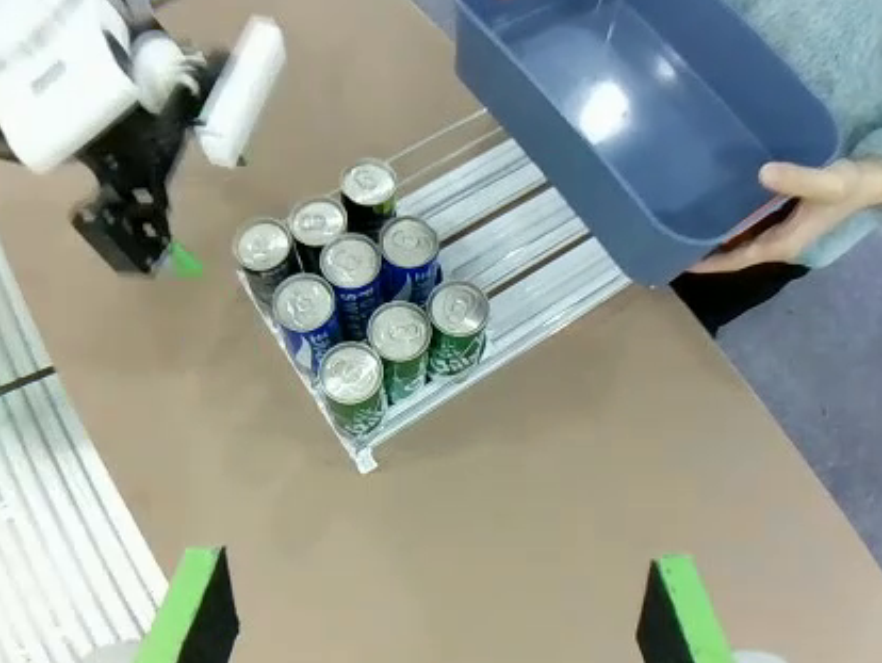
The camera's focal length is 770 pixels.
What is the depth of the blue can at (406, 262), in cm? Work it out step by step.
Actual size: about 4.5 cm
Opposite edges: (384, 262), (437, 262)
Apparent size = 437 - 384 = 53 px
Depth = focal length * actual size / apparent size = 770 * 4.5 / 53 = 65.4 cm
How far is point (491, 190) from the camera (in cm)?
82.6
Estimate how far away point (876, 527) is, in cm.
159.0
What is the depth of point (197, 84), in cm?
36.5
